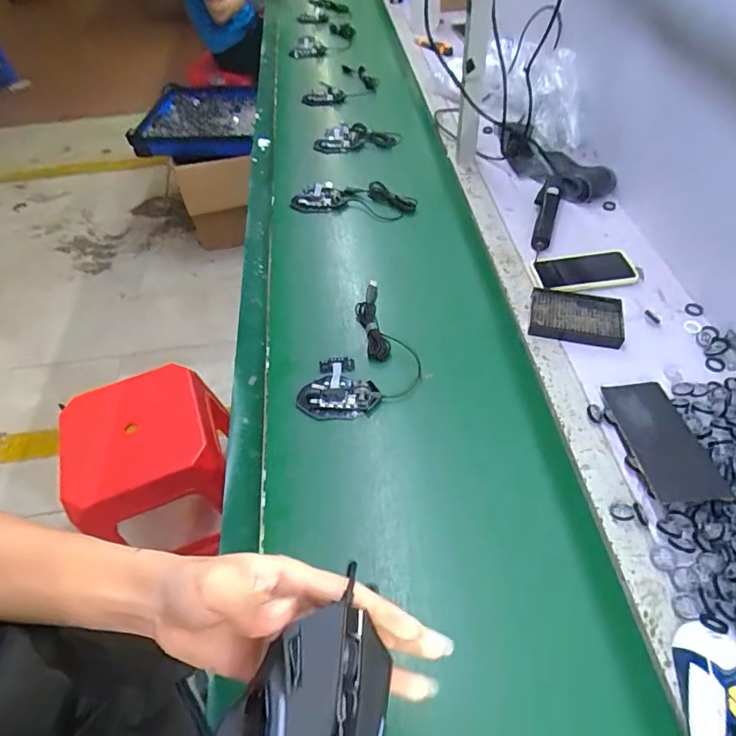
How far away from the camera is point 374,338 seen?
745mm

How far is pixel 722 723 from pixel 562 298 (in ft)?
1.794

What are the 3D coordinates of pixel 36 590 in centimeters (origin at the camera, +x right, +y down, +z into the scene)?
(-20.8, 14.0, 30.6)

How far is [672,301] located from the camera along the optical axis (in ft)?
2.541

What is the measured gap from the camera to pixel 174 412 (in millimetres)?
990

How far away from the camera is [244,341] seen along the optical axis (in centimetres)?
77.9

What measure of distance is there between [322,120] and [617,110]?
66.9cm

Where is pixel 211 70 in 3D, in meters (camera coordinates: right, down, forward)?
(-0.723, -1.373, 2.230)

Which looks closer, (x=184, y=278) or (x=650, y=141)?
(x=650, y=141)

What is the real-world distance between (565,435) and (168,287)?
1.648 m

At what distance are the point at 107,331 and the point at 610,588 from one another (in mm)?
1757

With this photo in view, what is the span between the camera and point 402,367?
73.1 centimetres

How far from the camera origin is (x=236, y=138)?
1668 millimetres

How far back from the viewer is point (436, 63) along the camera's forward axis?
3.625 ft

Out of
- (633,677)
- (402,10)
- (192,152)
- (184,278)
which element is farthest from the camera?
(184,278)

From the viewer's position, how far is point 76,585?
11.96 inches

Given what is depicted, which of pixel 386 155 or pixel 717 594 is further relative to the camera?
pixel 386 155

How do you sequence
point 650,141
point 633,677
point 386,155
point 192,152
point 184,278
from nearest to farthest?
point 633,677, point 650,141, point 386,155, point 192,152, point 184,278

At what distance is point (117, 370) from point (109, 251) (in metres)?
0.645

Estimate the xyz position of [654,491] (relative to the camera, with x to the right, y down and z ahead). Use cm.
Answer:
(33.9, 14.7, 57.5)

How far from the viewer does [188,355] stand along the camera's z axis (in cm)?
168.8

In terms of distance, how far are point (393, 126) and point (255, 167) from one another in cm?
32.7
